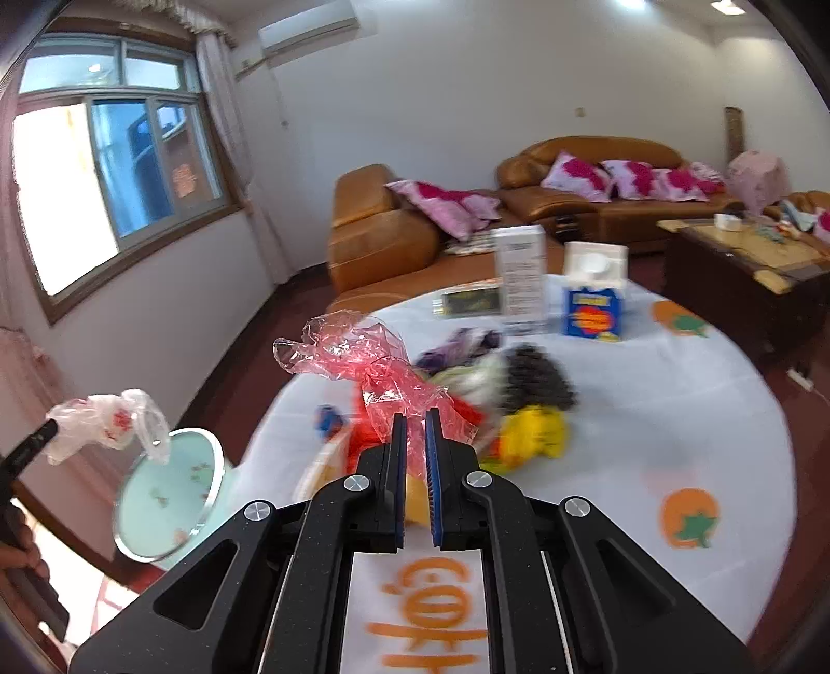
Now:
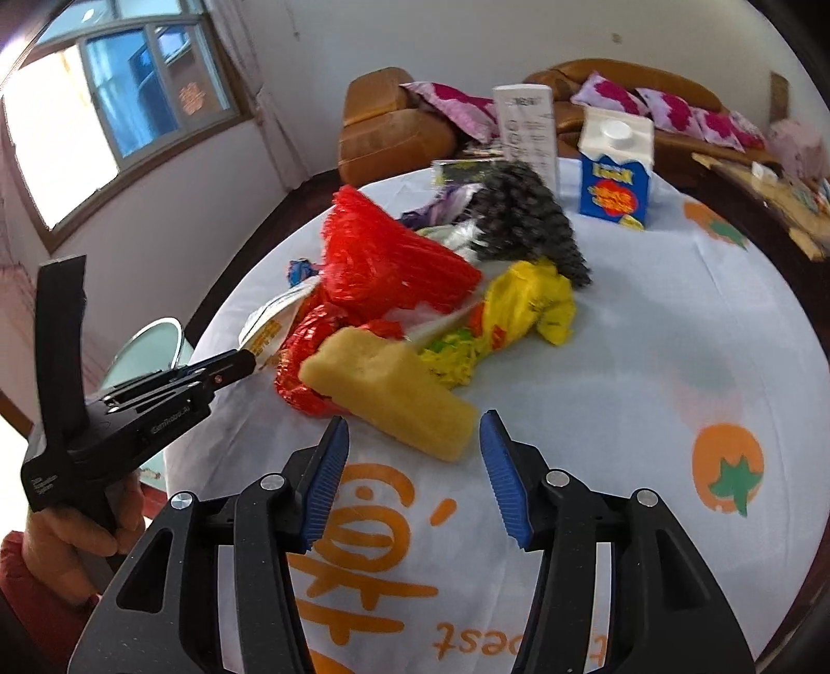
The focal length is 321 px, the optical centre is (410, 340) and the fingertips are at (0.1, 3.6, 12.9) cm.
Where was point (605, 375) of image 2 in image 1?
[592, 474]
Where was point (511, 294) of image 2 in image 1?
[521, 430]
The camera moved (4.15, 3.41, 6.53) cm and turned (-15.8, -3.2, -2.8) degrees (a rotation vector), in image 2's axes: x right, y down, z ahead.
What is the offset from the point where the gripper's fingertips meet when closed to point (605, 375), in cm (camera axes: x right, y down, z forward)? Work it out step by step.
Same point in image 1: (592, 474)
Lens distortion: too large to triangulate
Estimated depth ≈ 15.7 cm
Right of the camera ≈ 11.0 cm
Down from the camera ≈ 2.0 cm
Offset = (right, down, depth) - fingertips = (11.0, 2.0, 15.7) - (0.1, 3.6, 12.9) = (10.9, -1.6, 2.8) cm
If I closed now, would that point be between the fingertips? no
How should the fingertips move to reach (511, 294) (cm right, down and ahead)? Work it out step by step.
Same point in image 1: (521, 430)
Lens distortion: too large to triangulate
Estimated depth ≈ 17.0 cm
Right of the camera ≈ 5.6 cm
Down from the camera ≈ -2.5 cm
Offset = (right, down, depth) - fingertips = (5.6, -2.5, 17.0) - (0.1, 3.6, 12.9) = (5.5, -6.1, 4.1) cm
If I closed now, would that point be between the fingertips? no
